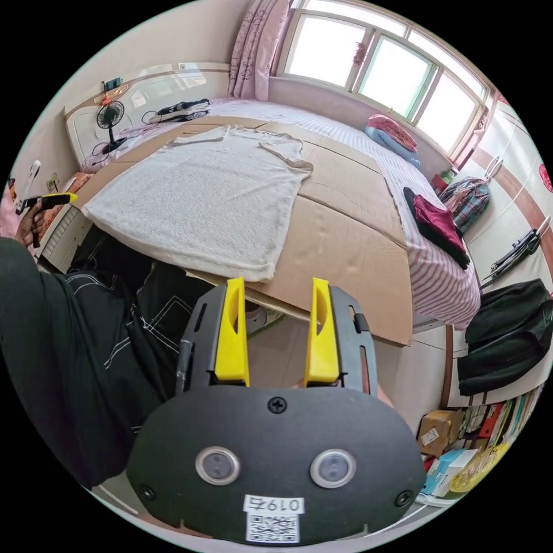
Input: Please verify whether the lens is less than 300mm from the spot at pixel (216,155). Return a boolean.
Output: false
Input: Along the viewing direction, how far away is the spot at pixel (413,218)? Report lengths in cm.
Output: 67.5cm
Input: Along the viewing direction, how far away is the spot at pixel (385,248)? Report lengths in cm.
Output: 46.3cm
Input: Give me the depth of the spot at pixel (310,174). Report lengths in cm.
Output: 57.5cm
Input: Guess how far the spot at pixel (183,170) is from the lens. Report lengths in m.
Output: 0.464m
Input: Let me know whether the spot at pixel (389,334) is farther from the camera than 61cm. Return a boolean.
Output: false
